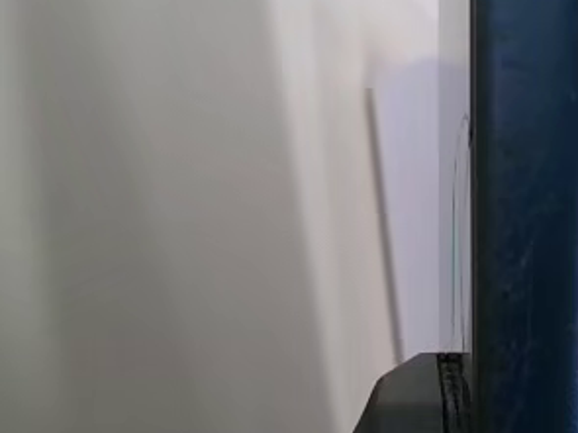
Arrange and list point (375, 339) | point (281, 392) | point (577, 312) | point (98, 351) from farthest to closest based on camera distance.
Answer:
point (375, 339) > point (281, 392) > point (98, 351) > point (577, 312)

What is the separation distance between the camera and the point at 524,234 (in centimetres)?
5.9

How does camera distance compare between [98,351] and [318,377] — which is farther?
[318,377]

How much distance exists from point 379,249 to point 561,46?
0.140 metres

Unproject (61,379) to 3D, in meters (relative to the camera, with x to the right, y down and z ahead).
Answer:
(-0.030, 0.022, 0.106)

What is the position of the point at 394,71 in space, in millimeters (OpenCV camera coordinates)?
(33, -44, 242)

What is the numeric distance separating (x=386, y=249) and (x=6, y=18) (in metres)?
0.111

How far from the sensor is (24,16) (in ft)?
0.401

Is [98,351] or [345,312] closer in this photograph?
[98,351]

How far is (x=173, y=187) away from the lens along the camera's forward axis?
0.138 metres

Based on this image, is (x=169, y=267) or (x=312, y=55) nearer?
(x=169, y=267)

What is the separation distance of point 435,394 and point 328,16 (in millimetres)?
150

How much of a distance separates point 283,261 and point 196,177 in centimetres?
2.7

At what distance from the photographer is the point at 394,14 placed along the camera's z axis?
256 mm

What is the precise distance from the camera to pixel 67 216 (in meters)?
0.116

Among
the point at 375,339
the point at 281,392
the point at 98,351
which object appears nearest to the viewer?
the point at 98,351

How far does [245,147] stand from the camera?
16.0 centimetres

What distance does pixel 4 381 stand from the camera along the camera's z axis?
10.0cm

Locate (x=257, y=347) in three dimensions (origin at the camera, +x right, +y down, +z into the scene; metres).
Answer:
(-0.005, 0.024, 0.143)

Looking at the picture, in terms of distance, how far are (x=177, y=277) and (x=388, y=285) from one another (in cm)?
8.0

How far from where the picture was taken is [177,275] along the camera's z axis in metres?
0.131

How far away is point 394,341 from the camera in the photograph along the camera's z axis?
192 mm

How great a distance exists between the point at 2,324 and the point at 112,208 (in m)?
0.028
